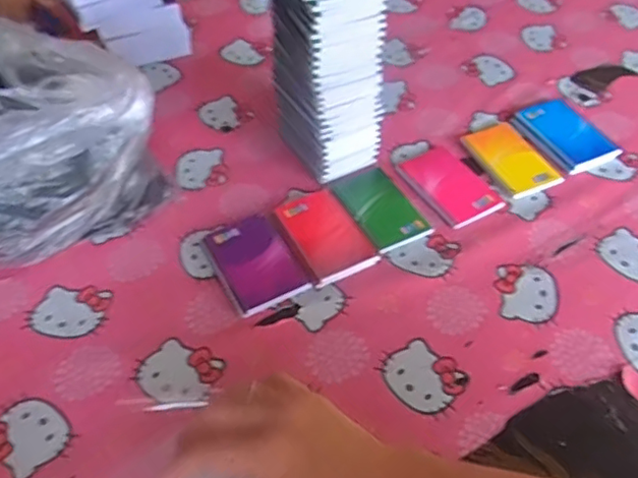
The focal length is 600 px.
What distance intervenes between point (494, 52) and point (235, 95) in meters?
0.454

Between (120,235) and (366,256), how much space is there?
1.044 feet

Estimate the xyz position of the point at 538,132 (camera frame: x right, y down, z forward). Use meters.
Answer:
(0.317, -0.153, 0.864)

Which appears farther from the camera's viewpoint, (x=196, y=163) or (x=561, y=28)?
(x=561, y=28)

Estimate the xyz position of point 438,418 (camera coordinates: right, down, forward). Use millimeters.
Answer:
(121, 182, 609)

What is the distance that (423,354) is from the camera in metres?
0.655

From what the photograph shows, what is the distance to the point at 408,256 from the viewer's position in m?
0.740

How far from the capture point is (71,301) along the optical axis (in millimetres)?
712

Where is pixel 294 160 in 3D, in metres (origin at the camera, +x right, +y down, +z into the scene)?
(-0.035, -0.112, 0.854)

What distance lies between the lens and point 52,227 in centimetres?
68.7

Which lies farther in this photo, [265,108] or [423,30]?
[423,30]

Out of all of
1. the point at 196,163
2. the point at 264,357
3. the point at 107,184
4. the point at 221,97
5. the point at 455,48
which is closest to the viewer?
the point at 264,357

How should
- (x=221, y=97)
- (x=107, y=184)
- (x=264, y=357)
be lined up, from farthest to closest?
(x=221, y=97), (x=107, y=184), (x=264, y=357)

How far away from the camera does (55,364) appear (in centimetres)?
65.7

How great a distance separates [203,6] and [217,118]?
0.359 metres

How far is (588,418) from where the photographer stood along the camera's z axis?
0.606 metres

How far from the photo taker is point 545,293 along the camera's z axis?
70.3cm

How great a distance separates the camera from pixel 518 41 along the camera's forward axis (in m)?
1.054

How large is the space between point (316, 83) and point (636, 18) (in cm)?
75.1

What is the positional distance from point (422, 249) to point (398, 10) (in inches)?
22.36

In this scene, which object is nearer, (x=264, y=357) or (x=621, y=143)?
(x=264, y=357)

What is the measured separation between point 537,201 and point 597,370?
24.6 cm

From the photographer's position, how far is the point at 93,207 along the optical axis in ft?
2.387
